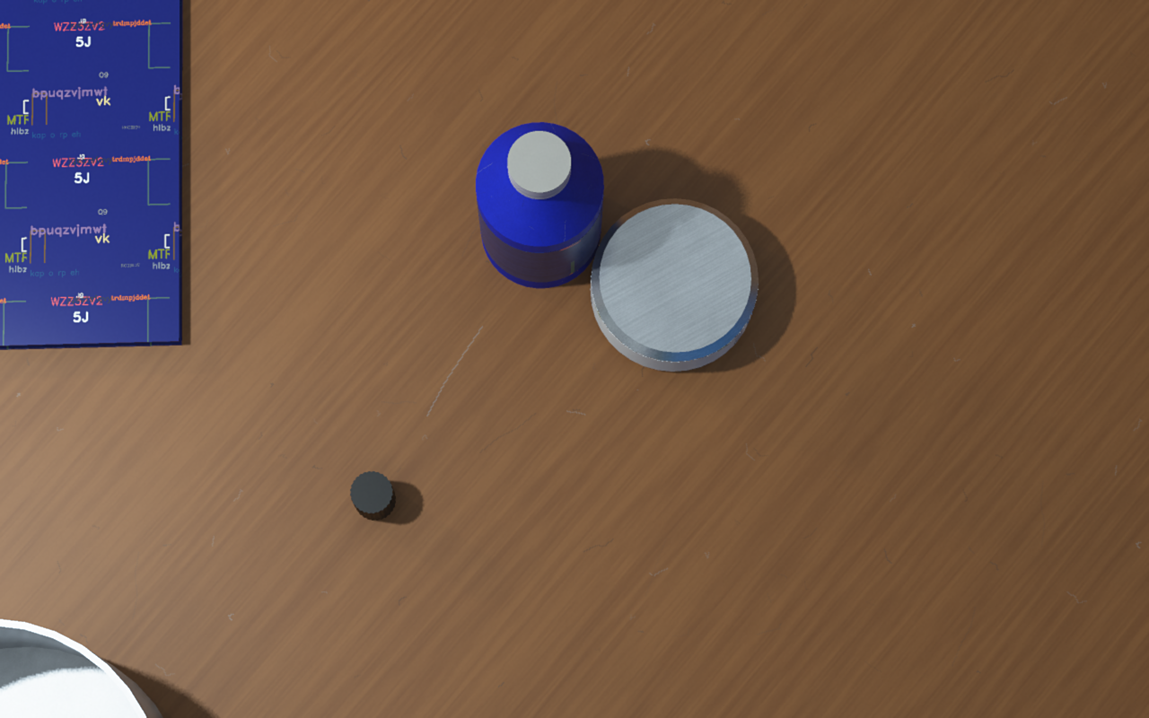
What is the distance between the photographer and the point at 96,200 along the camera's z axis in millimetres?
1351

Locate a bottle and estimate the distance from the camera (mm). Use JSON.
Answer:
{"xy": [539, 204], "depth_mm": 1245}

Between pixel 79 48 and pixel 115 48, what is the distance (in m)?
0.02

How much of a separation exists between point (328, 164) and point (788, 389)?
0.878 ft

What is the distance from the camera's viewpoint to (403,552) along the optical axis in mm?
1329

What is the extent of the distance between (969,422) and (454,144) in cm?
30.5

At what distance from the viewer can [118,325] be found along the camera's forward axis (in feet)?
4.39

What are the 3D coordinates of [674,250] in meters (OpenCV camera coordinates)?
(0.051, -0.055, 1.324)

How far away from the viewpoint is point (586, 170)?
49.56 inches

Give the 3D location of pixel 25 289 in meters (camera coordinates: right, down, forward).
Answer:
(-0.282, -0.036, 1.342)

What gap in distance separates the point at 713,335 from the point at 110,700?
354mm

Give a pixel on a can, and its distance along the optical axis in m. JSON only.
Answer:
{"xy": [673, 284], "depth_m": 1.321}

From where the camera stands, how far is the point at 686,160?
1370 millimetres

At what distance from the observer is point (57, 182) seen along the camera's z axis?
4.439 ft

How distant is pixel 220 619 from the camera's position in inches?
52.04

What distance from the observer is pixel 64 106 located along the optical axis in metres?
1.36
